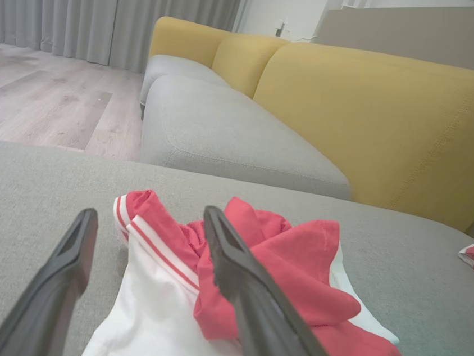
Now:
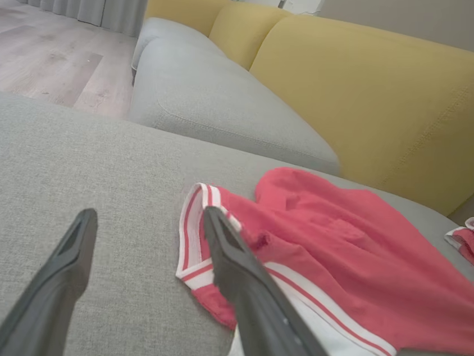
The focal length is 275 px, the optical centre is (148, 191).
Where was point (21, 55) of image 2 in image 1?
[37, 99]
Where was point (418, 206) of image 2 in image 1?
[432, 224]
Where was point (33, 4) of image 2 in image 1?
[45, 50]
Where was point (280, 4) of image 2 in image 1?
[277, 33]
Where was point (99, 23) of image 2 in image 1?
[107, 63]
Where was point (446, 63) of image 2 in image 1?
[442, 83]
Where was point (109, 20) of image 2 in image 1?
[116, 59]
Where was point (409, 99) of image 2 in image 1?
[411, 120]
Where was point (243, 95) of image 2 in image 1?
[248, 125]
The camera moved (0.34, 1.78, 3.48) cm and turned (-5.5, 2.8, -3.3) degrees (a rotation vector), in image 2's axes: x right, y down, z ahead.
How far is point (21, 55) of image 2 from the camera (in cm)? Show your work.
In image 1: (37, 99)
Lens distortion: small
With the camera's turn undone = (37, 99) rotated by (5.5, -2.8, 3.3) degrees = (23, 59)
Shift in y = 59 - 55 = 4 px, too small to triangulate
Depth by eye: about 169.6 cm
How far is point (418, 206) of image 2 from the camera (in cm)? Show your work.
In image 1: (432, 224)
Lens distortion: too large to triangulate
Depth by eye: about 54.1 cm
